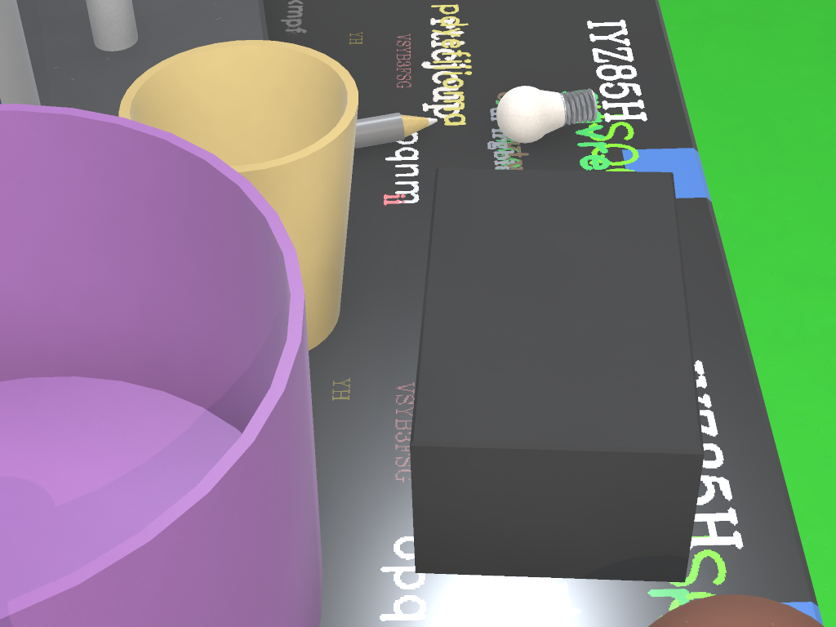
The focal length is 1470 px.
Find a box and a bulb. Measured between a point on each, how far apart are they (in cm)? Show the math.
Box: pixel (555, 380), depth ≈ 35.9 cm
Bulb: pixel (542, 112), depth ≈ 50.7 cm
Gap in the image plane ≈ 8.6 cm
Depth gap = 50.7 - 35.9 = 14.8 cm
Total distance = √(gap in the image plane² + depth gap²) = √(8.6² + 14.8²) = 17.1 cm
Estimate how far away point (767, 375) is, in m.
1.748
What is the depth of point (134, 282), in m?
0.400
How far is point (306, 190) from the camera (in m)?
0.393
